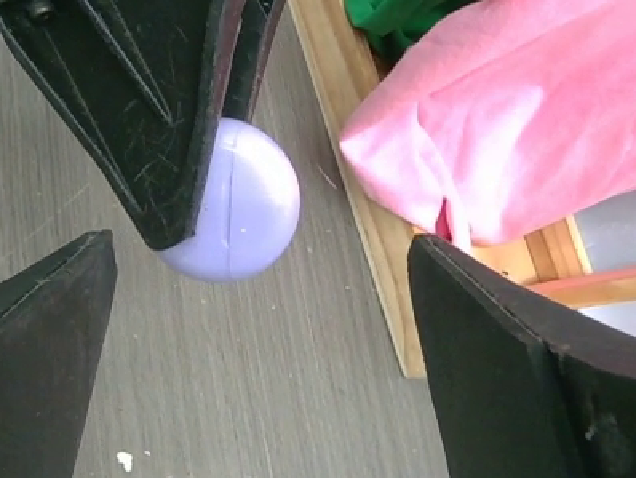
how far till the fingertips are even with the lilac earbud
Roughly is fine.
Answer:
2 cm
